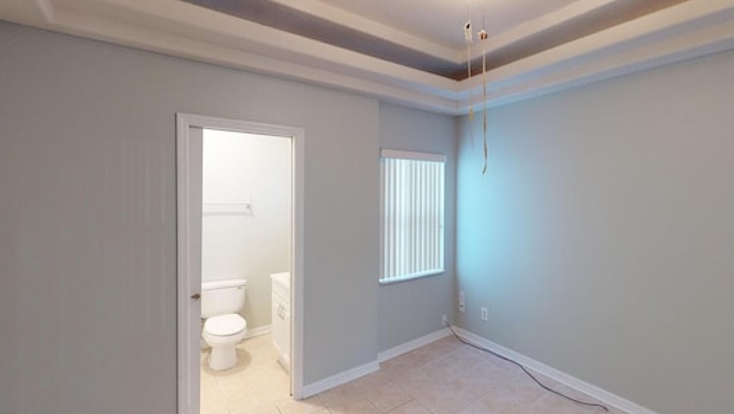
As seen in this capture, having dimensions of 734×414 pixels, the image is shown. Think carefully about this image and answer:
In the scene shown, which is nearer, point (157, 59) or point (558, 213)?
point (157, 59)

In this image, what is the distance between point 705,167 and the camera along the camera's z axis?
191 cm

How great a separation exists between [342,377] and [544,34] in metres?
3.04

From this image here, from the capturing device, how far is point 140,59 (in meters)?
1.96

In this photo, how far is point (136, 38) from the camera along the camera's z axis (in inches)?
72.8

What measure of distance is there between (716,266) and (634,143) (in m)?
0.89

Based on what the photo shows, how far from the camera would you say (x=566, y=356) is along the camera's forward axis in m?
2.67

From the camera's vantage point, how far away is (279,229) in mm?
3934

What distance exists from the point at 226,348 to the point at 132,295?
1.29 metres

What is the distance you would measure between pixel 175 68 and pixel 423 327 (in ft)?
10.0

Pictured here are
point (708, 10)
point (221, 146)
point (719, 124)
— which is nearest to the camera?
point (708, 10)

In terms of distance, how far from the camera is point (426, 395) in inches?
102

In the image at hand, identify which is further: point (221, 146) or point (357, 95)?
point (221, 146)

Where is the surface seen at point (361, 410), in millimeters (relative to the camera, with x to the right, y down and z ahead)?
(-26, 1442, 2434)

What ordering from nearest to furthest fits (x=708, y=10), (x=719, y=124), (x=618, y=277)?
1. (x=708, y=10)
2. (x=719, y=124)
3. (x=618, y=277)

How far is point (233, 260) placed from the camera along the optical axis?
12.1 ft

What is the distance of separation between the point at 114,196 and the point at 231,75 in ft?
3.24

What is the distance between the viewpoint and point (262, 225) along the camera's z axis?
12.6 ft

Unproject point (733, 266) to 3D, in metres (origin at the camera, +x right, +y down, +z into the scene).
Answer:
(2.17, 0.35, 1.84)

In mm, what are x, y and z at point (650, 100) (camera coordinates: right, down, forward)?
(1938, -725, 2123)

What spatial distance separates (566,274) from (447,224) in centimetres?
124

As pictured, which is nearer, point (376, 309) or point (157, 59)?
point (157, 59)

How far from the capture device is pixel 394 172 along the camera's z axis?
3.18 metres
